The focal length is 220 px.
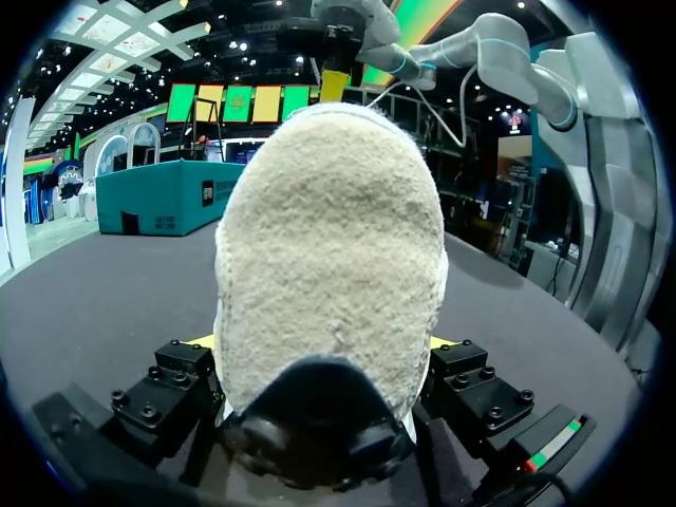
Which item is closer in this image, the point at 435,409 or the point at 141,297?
the point at 435,409

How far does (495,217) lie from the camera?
8.144 feet

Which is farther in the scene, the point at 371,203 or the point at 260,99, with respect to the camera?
the point at 260,99

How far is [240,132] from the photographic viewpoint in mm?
4905

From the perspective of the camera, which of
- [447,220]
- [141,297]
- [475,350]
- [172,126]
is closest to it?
[475,350]

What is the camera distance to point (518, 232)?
1647 mm

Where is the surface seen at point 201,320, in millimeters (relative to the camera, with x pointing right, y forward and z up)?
(-102, 149, -53)

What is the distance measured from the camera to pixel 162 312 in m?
0.146

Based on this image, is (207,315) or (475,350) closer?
(475,350)

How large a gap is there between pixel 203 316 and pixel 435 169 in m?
2.644

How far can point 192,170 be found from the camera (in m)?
0.344

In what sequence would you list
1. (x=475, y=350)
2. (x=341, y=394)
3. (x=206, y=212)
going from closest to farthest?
(x=341, y=394)
(x=475, y=350)
(x=206, y=212)

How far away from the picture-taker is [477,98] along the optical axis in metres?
3.377

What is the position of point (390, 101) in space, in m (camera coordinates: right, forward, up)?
(0.625, 1.913, 1.595)

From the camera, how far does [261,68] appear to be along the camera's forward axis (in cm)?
448.8

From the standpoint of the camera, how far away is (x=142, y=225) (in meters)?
0.327

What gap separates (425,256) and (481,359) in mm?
49

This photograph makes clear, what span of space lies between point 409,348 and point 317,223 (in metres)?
0.039

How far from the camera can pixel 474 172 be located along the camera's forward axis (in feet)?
7.115

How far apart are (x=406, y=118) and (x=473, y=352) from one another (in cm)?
255.9

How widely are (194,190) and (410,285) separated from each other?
441 millimetres

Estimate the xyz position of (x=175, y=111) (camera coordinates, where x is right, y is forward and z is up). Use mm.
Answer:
(-4458, 4275, 4065)

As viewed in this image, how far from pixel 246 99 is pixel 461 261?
672.9 centimetres
